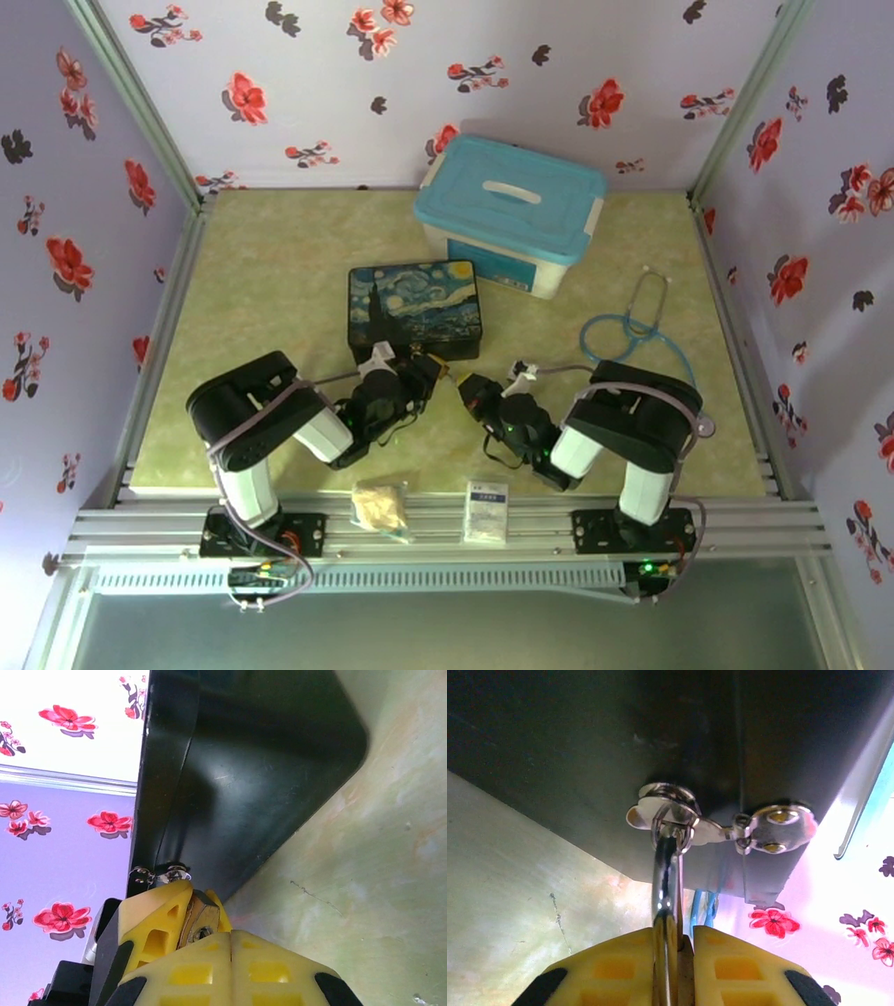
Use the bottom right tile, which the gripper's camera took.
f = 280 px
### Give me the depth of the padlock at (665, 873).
55 millimetres

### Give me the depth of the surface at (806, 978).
59 millimetres

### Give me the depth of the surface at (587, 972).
62 millimetres

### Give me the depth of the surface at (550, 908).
110 millimetres

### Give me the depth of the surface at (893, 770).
227 millimetres

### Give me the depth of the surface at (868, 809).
256 millimetres

